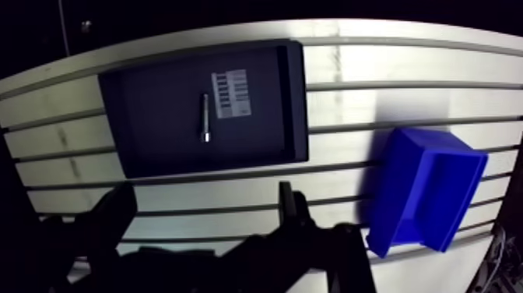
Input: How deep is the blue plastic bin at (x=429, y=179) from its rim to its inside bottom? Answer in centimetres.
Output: ~7.2 centimeters
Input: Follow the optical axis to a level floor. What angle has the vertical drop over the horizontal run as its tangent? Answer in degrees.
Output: ~65°
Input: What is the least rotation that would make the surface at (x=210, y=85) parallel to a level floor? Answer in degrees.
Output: ~1°
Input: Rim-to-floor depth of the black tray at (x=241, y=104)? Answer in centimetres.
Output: ~2.2 centimeters
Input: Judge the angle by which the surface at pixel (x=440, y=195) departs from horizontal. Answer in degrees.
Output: ~83°
